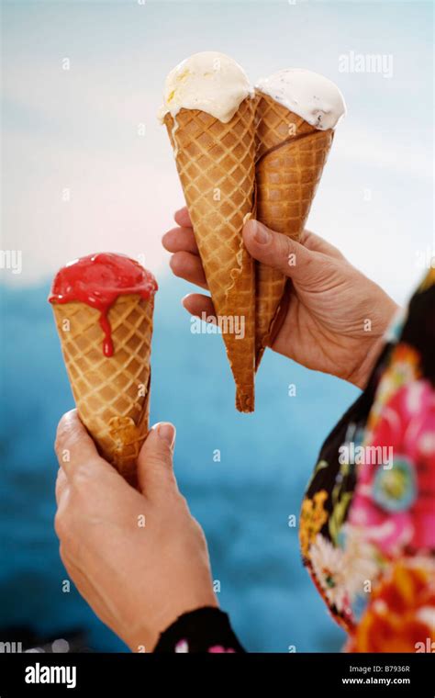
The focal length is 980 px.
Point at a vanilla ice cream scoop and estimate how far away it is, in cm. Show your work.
Position in the image: (206, 86)
Edges: (164, 91), (249, 81)
Span in the image = √((249 - 164)² + (91 - 81)²) = 86 px
Physical span ≈ 4.4 cm
Depth = focal length · physical span / span in the image = 980 · 4.4 / 86 = 50.1 cm
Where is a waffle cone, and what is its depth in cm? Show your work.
Position in the image: (222, 222)
Edges: (208, 115), (247, 410)
Span in the image = √((247 - 208)² + (410 - 115)²) = 298 px
Physical span ≈ 16.1 cm
Depth = focal length · physical span / span in the image = 980 · 16.1 / 298 = 52.9 cm
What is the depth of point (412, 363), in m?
0.329
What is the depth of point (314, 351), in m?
0.642
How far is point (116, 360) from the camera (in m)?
0.482
